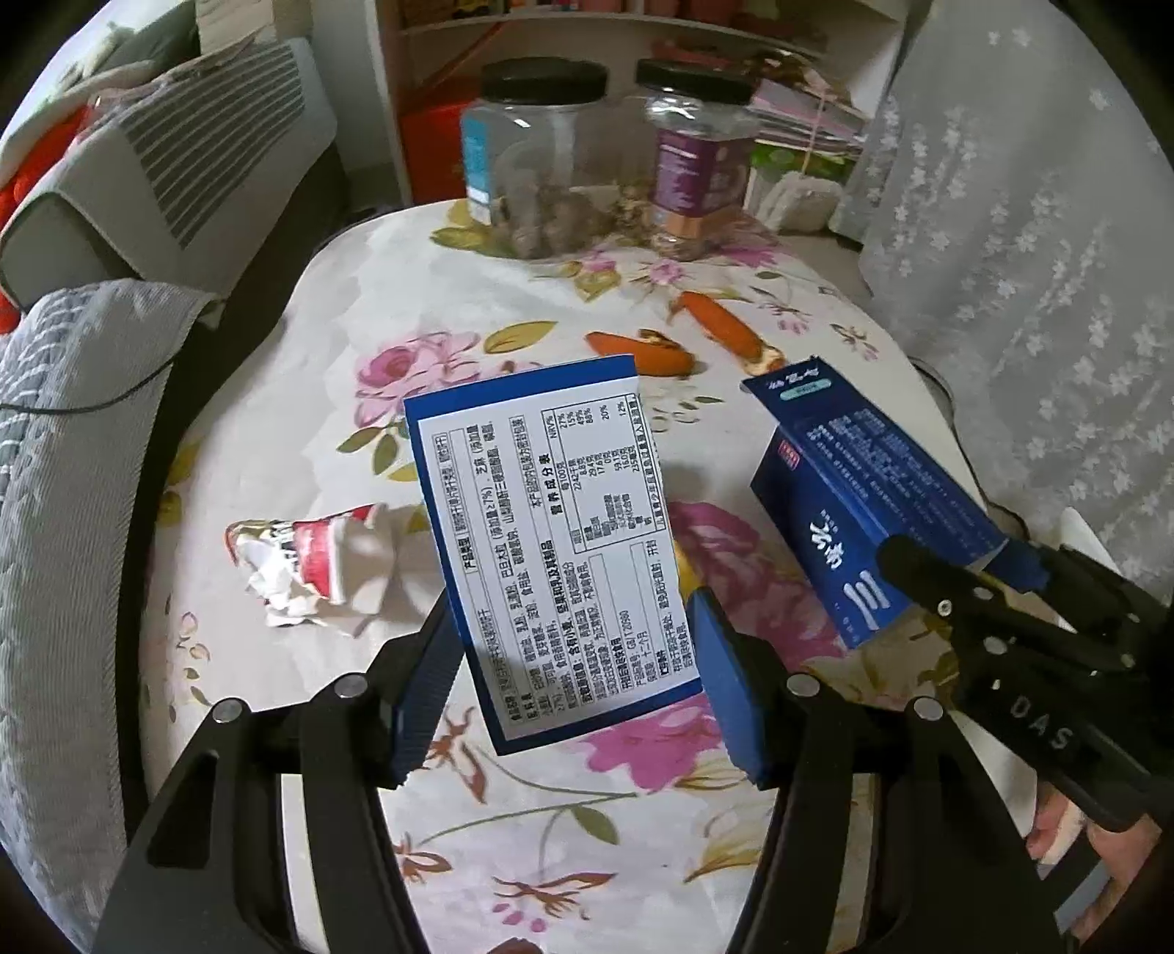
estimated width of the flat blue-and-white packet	2.2 inches
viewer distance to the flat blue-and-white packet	4.0 inches
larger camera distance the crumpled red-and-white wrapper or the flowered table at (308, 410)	The flowered table
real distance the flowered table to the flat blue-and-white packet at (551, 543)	9.8 inches
